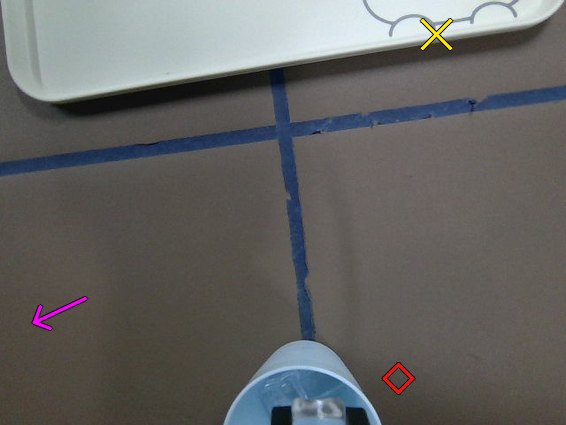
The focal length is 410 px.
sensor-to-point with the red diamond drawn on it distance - 11 inches
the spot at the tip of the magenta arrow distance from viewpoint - 11 inches
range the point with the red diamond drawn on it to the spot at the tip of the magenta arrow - 10 inches
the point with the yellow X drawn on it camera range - 11 inches
